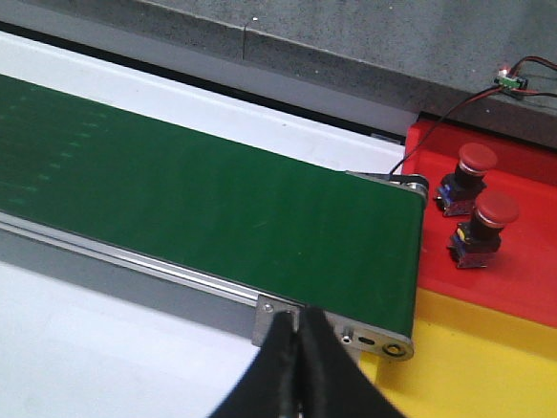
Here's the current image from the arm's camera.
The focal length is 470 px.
For this image, determine the depth of the red button near (498, 208). In centimeters, please. 41.5
I need to center on the green conveyor belt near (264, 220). Shift left or right? left
left or right of the jaws: the red button near (498, 208) right
What depth does the camera see the green conveyor belt at (centimeters)? 37.7
